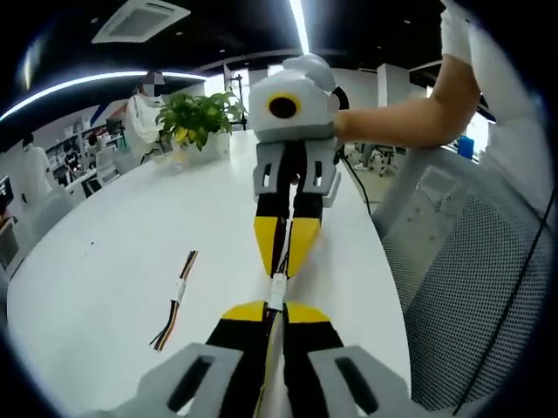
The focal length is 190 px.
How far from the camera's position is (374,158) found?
3367 millimetres

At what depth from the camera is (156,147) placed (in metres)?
1.128

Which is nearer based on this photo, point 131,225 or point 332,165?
point 332,165

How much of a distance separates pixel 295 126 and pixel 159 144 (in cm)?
142.4

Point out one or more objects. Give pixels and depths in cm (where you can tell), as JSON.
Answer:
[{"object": "white desk", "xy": [105, 261]}, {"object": "potted plant", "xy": [199, 117], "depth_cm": 58.0}]

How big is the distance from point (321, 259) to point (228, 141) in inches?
25.20

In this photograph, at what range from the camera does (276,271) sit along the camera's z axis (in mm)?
145

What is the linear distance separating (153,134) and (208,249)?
1.372 m

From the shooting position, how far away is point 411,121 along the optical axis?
0.658ft

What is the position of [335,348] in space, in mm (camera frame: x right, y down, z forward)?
(23, 52, 56)

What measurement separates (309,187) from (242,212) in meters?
0.221

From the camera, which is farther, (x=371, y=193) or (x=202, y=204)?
(x=371, y=193)

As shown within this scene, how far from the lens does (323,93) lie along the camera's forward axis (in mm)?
124

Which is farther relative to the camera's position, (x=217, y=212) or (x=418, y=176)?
(x=217, y=212)

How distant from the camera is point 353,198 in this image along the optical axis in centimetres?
38.9

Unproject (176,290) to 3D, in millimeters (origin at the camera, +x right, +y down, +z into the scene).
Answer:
(-124, 91, 188)

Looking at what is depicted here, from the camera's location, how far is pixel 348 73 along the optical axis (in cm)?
362.6

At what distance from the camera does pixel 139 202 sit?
0.430 metres
